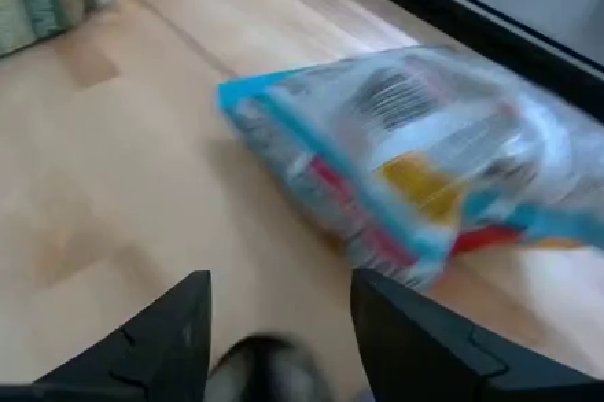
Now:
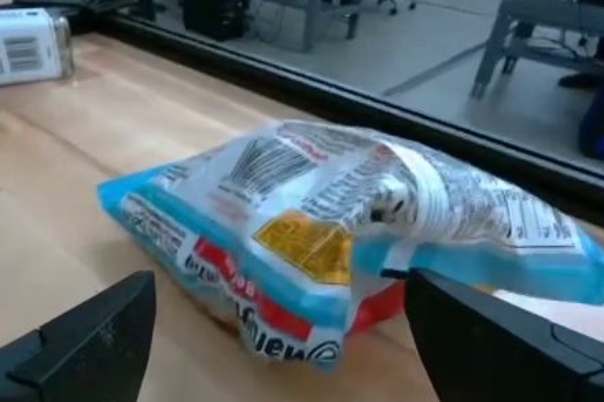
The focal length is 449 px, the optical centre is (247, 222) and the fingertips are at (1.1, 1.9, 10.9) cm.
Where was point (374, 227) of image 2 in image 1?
[489, 181]
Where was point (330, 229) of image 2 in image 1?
[450, 179]
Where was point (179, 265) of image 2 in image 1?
[291, 175]
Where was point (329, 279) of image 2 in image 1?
[441, 222]
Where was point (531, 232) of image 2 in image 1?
out of view
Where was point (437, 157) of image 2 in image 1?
[568, 118]
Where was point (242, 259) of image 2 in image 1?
[358, 188]
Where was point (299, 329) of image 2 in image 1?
[405, 260]
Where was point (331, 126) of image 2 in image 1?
[461, 66]
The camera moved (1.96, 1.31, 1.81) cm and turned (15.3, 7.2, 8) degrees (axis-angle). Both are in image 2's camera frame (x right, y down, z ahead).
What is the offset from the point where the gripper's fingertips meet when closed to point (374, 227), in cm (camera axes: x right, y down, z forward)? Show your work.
Match in image 1: (489, 181)
Lens distortion: small
With the camera's turn undone = (489, 181) rotated by (-15.3, -7.2, -8) degrees = (421, 273)
Disparity in x = 421 - 374 = 47 px
Pixels from centre = 421 - 247 = 174 px
Depth = (focal length · move right - pixels from centre · move ahead) / disparity = (449 · 1.96 - 174 · 1.81) / 47 = (880.04 - 314.94) / 47 = 565.1 / 47 = 12.0 cm
Right of the camera = (x - centre x) · depth / focal length = (374 - 247) · 12.0 / 449 = 3.4 cm
Down from the camera = (y - centre y) · depth / focal length = (227 - 222) · 12.0 / 449 = 0.1 cm
From the fingertips = (right, down, depth) - fingertips = (3.4, 0.1, 12.0) - (1.1, 1.9, 10.9) = (2.3, -1.8, 1.1) cm
Is that point where the fingertips would close? no
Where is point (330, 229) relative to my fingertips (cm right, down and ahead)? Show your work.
Match in image 1: (450, 179)
Lens distortion: small
With the camera's turn undone = (450, 179) rotated by (-15.3, -7.2, -8) degrees = (386, 276)
Disparity in x = 386 - 330 = 56 px
Pixels from centre = 386 - 247 = 139 px
Depth = (focal length · move right - pixels from centre · move ahead) / disparity = (449 · 1.96 - 139 · 1.81) / 56 = (880.04 - 251.59) / 56 = 628.45 / 56 = 11.2 cm
Right of the camera = (x - centre x) · depth / focal length = (330 - 247) · 11.2 / 449 = 2.1 cm
Down from the camera = (y - centre y) · depth / focal length = (229 - 222) · 11.2 / 449 = 0.2 cm
From the fingertips = (right, down, depth) - fingertips = (2.1, 0.2, 11.2) - (1.1, 1.9, 10.9) = (1.0, -1.7, 0.3) cm
Is that point where the fingertips would close? maybe
